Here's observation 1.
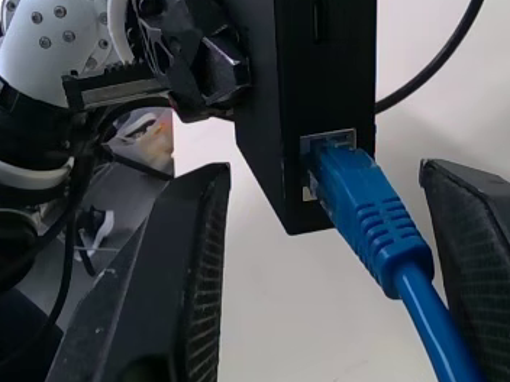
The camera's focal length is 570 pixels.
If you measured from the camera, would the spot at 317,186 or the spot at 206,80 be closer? spot at 317,186
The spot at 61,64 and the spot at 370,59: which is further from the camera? spot at 61,64
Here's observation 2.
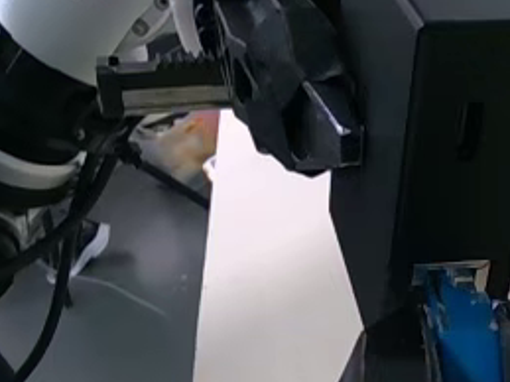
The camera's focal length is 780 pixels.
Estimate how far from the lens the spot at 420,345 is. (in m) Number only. 0.078
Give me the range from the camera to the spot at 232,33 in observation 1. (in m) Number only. 0.135
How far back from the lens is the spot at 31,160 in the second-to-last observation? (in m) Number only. 0.298
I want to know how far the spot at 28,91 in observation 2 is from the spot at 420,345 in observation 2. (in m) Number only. 0.228
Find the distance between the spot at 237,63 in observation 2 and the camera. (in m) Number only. 0.168
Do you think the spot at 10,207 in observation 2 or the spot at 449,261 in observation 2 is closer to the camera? spot at 449,261 in observation 2
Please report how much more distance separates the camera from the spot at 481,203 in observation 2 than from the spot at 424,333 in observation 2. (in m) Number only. 0.021
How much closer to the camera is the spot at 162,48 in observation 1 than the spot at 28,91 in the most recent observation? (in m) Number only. 0.124
